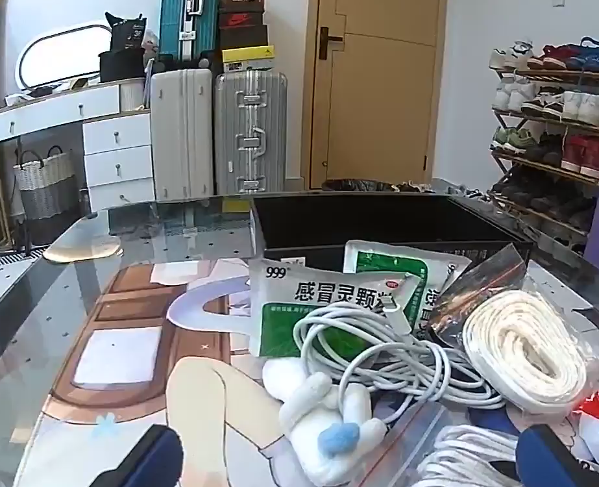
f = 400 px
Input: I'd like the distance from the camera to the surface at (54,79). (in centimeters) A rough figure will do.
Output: 183 centimeters
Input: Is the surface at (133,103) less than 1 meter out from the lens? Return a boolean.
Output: false
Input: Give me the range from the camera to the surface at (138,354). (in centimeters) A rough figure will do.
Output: 24 centimeters
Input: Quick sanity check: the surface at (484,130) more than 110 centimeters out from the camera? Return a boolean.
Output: true
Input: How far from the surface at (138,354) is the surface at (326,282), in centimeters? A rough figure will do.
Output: 14 centimeters
